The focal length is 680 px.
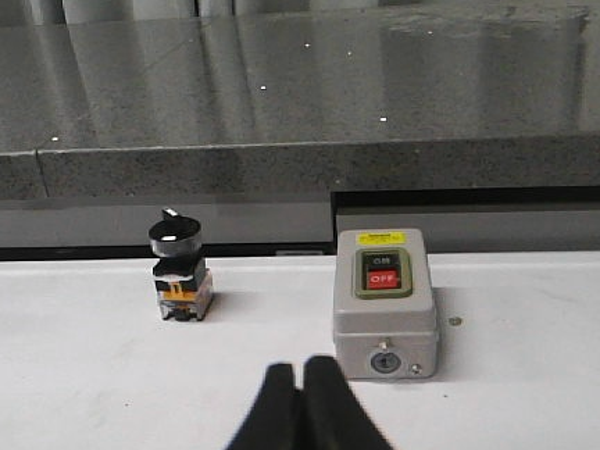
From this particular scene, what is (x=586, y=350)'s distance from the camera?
16.12 inches

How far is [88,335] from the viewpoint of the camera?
1.517 feet

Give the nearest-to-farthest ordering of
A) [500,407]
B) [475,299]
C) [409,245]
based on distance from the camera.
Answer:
[500,407]
[409,245]
[475,299]

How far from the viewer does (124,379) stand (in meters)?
0.417

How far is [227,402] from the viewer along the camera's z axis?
392mm

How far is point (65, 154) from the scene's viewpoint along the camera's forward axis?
516mm

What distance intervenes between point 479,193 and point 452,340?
130 millimetres

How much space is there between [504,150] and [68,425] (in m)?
0.329

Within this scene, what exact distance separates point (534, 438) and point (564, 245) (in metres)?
0.210

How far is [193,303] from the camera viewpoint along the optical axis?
1.511 ft

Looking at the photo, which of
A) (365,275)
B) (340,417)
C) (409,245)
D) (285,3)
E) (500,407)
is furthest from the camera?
(285,3)

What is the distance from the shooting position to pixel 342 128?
1.705 feet

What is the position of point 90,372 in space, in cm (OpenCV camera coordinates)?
(-13.0, 9.2, 42.5)

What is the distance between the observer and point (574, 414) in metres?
0.363

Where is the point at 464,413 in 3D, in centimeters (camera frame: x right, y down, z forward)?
(8.8, 10.1, 37.0)

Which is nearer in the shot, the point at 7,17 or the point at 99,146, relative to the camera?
the point at 99,146

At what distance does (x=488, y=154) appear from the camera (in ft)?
1.569

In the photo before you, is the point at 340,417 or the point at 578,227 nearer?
the point at 340,417

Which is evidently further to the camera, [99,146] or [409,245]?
[99,146]

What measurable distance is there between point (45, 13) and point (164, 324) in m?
0.830

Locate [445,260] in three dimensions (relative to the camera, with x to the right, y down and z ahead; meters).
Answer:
(0.110, 0.027, 0.518)

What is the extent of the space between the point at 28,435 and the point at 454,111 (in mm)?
373

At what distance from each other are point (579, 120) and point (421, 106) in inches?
4.80
